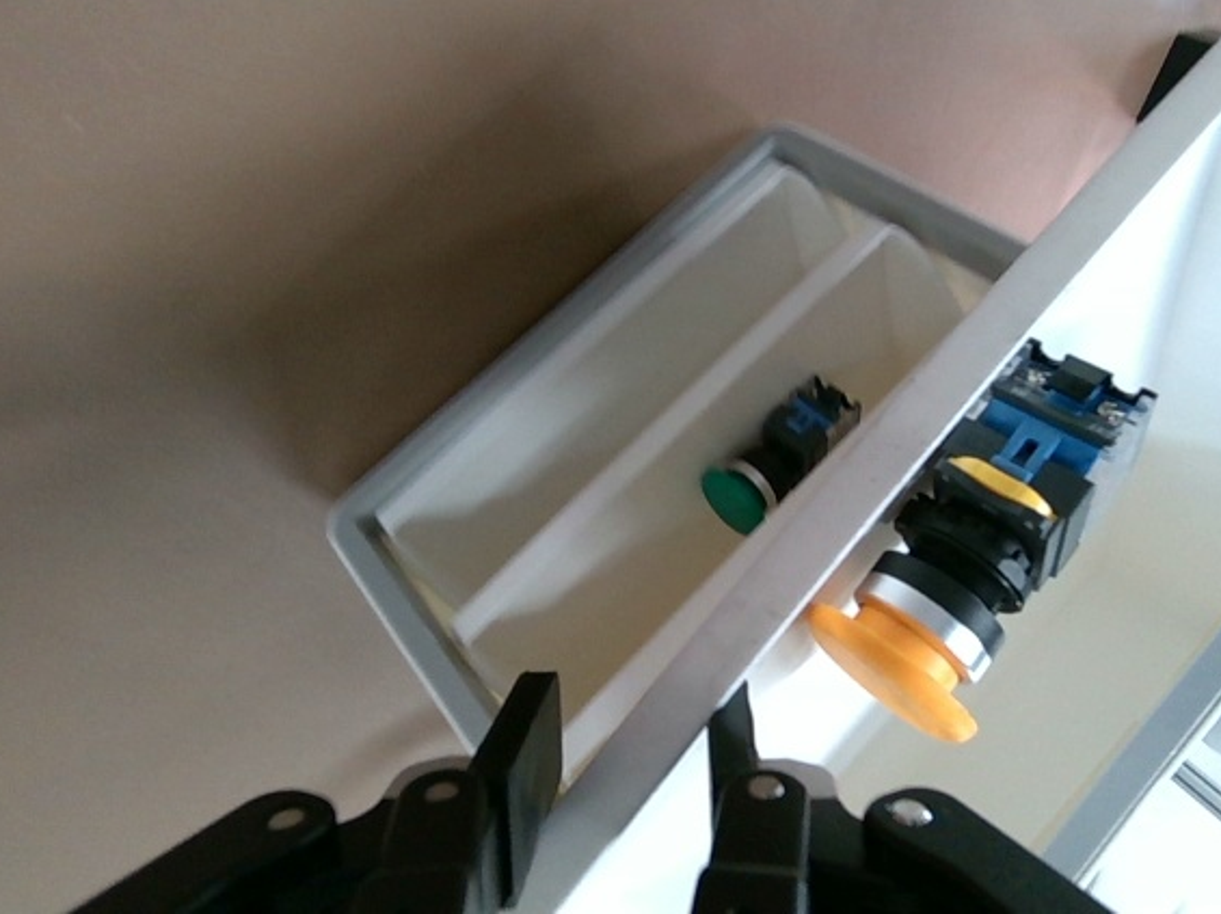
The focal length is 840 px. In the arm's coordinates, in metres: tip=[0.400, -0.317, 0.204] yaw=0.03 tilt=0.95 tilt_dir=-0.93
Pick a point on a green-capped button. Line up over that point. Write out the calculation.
Green-capped button: pixel (735, 500)
Going straight down, the gripper lands at: (247, 239)
Error right in the image ~ 0.120 m
Error up in the image ~ -0.131 m
Image right, in the arm's axes = (cos(yaw), sin(yaw)) = (cos(0.03), sin(0.03)) = (1.000, 0.030)
Image up, in the arm's axes = (-sin(yaw), cos(yaw)) = (-0.030, 1.000)
Move = error right * image right + error up * image up = 0.120 * (1.000, 0.030) + (-0.131) * (-0.030, 1.000) = (0.124, -0.127) m
Target = tip + move = (0.400, -0.317) + (0.124, -0.127) = (0.524, -0.444) m
Distance to move = sqrt(0.124**2 + (-0.127)**2) = 0.177 m
Lined up before the move (within 0.02 m)? 0.177 >= 0.02, so no
